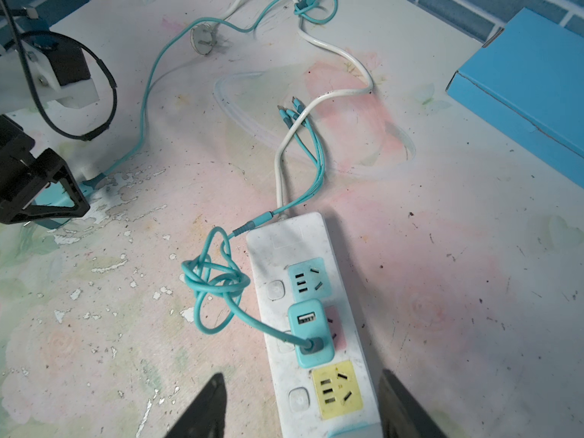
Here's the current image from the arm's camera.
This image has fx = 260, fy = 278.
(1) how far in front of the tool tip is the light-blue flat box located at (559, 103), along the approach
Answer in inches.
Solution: 9.4 inches or so.
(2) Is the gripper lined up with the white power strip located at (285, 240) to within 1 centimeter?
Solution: No
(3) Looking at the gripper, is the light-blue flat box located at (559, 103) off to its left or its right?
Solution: I'd say right.
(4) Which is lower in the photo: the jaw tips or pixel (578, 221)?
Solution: The jaw tips are lower in the photo.
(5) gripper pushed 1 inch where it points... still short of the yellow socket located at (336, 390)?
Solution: Yes
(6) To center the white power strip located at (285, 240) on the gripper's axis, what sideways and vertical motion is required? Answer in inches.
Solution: The gripper should go 0.5 inches left and 1.0 inches down.
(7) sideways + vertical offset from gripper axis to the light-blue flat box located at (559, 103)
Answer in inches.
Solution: Move 10.8 inches right and 3.4 inches up.
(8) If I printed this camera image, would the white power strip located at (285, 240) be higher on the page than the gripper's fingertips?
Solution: Yes.
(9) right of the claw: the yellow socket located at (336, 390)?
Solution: Yes
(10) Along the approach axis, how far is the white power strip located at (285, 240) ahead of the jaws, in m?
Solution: Around 0.156 meters forward.
